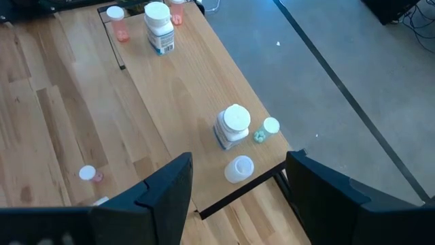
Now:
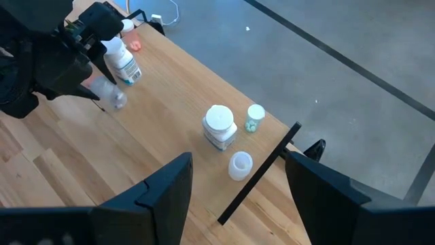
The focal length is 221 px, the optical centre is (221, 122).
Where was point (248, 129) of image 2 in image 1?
[255, 138]
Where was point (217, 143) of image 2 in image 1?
[223, 140]
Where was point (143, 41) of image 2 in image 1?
[185, 17]
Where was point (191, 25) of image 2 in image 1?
[227, 20]
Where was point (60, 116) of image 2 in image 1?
[78, 58]
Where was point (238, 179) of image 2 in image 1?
[232, 181]
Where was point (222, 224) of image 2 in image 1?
[202, 219]
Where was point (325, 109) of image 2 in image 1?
[322, 146]
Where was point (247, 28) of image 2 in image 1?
[278, 44]
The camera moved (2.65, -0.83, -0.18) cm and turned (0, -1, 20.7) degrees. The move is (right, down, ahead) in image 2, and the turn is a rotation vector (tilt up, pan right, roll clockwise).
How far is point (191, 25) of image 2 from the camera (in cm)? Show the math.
Same point in image 1: (227, 20)
Lens distortion: small
Corrected for the turn = (227, 20) rotated by (0, 1, -20.7) degrees = (194, 24)
Disparity in x = 194 - 191 = 3 px, too small to triangulate
Depth by eye ≈ 188.1 cm
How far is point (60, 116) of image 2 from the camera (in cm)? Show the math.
Same point in image 1: (78, 58)
Lens distortion: small
Corrected for the turn = (78, 58) rotated by (0, 1, -20.7) degrees = (70, 112)
Disparity in x = 70 - 60 = 10 px
Pixels from centre = 70 - 221 = -151 px
Depth = (focal length · move right - pixels from centre · move ahead) / disparity = (221 · 2.65 - (-151) · (-0.18)) / 10 = (585.65 - 27.18) / 10 = 558.47 / 10 = 55.8 cm
